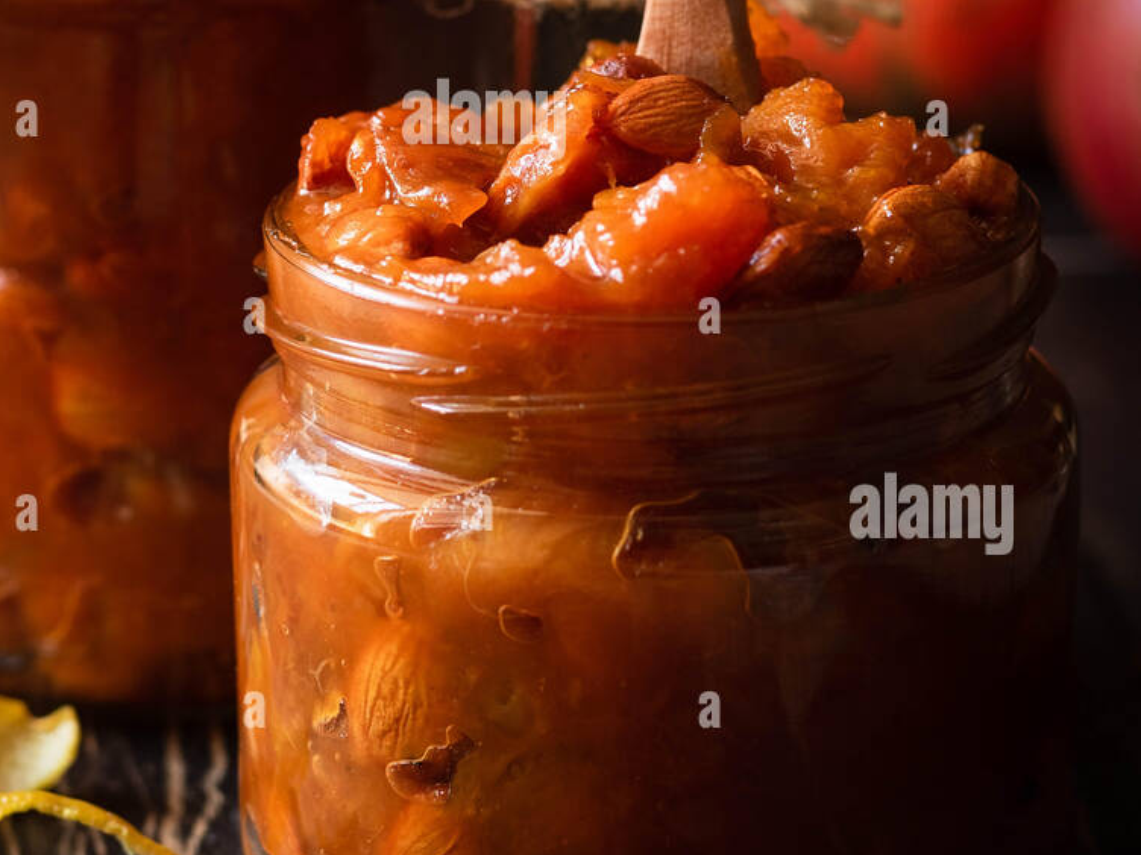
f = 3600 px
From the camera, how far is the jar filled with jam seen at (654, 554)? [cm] 33.4
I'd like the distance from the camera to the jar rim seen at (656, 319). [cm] 33.0
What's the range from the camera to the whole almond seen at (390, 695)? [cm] 34.3
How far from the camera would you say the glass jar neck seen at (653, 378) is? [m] 0.332
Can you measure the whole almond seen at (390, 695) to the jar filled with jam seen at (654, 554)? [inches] 1.2
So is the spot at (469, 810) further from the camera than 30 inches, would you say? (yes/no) No.
